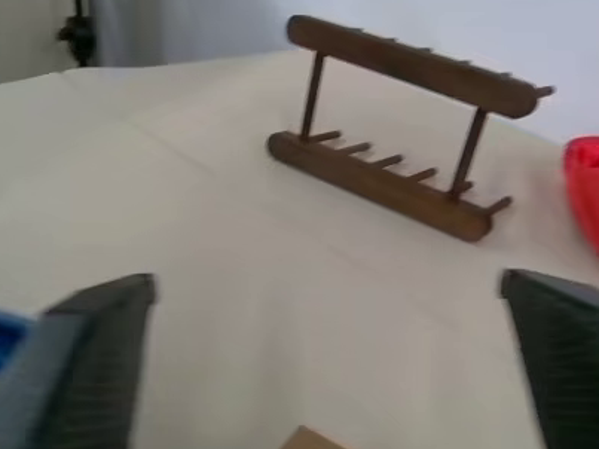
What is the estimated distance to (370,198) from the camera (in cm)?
49.6

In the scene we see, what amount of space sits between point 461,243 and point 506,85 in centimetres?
11.9

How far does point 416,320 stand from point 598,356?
0.287m

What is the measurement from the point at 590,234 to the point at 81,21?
2.912ft

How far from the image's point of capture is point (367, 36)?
492 millimetres

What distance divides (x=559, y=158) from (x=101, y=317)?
0.649 meters

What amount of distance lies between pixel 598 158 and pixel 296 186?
1.036ft

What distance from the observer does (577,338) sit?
0.077m

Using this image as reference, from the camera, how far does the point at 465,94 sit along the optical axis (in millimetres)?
450

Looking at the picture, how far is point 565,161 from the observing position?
0.565 metres

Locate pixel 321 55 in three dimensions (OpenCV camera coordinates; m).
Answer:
(0.019, -0.144, 0.512)

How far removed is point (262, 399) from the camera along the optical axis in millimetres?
279

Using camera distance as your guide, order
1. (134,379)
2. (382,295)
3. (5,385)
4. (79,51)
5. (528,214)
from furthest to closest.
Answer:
(79,51)
(528,214)
(382,295)
(134,379)
(5,385)

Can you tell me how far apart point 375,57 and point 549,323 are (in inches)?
16.90

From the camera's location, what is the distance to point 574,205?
0.521m

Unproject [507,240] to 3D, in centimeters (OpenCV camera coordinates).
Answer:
(16.3, 1.2, 46.2)

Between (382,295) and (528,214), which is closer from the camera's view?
(382,295)

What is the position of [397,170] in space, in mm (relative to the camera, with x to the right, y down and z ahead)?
(91, -51, 551)

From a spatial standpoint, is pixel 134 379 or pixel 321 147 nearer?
pixel 134 379

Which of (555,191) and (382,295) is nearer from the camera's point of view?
(382,295)

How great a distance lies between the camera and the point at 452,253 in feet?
1.426

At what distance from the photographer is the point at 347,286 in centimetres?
37.8

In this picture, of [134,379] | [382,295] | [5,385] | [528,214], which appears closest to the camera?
[5,385]
